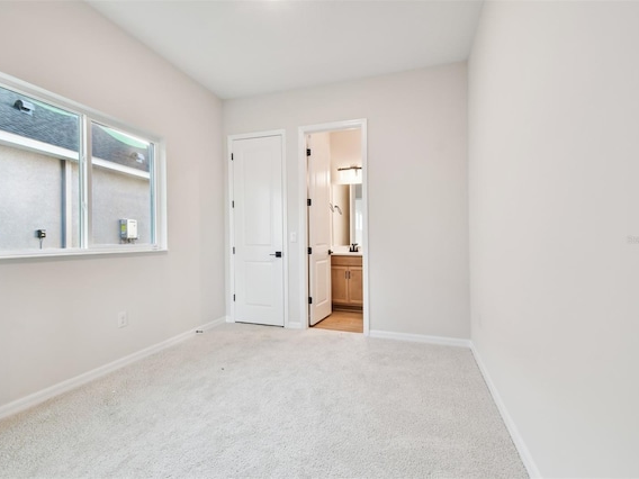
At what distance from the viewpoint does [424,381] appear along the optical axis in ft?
7.86

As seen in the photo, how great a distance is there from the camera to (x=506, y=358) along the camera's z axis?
1870 millimetres

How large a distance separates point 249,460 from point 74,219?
209cm

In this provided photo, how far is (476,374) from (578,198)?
75.5 inches

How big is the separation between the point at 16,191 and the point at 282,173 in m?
2.39

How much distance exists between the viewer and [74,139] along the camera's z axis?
237 centimetres

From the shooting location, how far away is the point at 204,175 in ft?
12.1

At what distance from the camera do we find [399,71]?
340 cm

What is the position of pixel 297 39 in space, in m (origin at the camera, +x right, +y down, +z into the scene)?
(-0.20, -1.75, 2.83)

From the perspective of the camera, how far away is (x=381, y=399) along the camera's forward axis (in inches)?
83.4

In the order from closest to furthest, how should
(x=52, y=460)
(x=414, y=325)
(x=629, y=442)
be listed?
(x=629, y=442)
(x=52, y=460)
(x=414, y=325)

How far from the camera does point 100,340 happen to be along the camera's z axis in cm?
245

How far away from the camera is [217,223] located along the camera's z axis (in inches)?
154

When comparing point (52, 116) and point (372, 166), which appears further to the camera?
point (372, 166)

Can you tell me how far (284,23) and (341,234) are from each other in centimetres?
314

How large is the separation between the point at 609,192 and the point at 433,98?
278 centimetres

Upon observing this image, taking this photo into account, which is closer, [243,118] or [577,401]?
[577,401]

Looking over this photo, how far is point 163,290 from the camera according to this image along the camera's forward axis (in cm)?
309

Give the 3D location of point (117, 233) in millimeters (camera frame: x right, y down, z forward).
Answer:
(-1736, -53, 2716)

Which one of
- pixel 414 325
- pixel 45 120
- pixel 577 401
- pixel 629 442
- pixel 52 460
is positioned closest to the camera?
pixel 629 442

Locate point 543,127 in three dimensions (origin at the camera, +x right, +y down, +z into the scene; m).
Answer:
(0.87, -0.44, 1.30)

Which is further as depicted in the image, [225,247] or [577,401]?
[225,247]

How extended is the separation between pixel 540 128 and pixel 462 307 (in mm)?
2255
